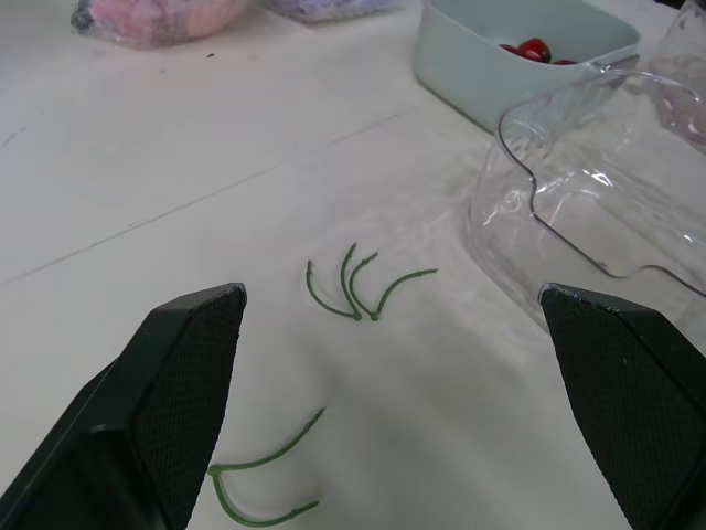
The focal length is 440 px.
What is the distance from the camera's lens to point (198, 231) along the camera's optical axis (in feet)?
0.786

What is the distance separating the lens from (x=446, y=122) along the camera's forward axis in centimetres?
34.2

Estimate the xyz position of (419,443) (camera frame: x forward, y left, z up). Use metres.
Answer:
(0.176, -0.026, -0.071)

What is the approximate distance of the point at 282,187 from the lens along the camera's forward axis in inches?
10.70

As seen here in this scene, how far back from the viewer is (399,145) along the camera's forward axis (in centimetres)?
31.6

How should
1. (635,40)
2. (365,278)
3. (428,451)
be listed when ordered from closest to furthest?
1. (428,451)
2. (365,278)
3. (635,40)

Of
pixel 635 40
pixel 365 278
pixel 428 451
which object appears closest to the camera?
pixel 428 451

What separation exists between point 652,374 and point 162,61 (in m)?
0.405

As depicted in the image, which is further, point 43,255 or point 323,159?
point 323,159

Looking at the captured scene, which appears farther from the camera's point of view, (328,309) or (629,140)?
(629,140)

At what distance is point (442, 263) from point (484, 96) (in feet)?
0.546

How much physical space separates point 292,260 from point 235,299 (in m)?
0.137

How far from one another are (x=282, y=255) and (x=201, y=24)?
26.1cm

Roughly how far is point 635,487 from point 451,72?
34.2cm

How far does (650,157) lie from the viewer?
331mm

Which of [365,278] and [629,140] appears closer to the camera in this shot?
[365,278]

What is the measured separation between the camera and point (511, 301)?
0.232 m

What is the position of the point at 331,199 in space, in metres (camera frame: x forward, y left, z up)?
(0.269, 0.014, 0.041)

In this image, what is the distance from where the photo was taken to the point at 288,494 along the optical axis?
0.521 ft

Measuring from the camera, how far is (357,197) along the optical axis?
27.4 cm

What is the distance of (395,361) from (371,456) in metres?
0.045

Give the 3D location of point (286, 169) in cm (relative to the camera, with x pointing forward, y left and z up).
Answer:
(28.4, 4.4, 6.3)

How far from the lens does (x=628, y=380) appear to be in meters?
0.071
